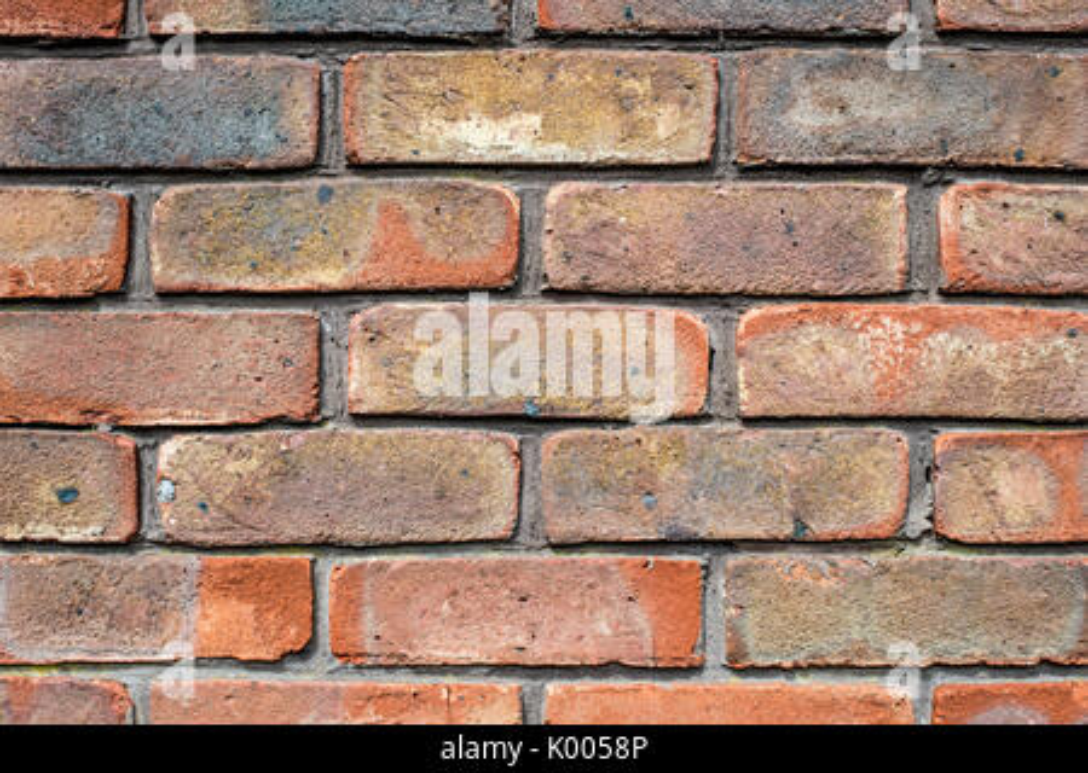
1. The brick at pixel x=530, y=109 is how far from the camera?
56.3 cm.
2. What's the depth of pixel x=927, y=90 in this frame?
56.3 cm.
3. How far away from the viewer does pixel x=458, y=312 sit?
56.6 cm.
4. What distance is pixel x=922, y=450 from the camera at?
56.7 cm.
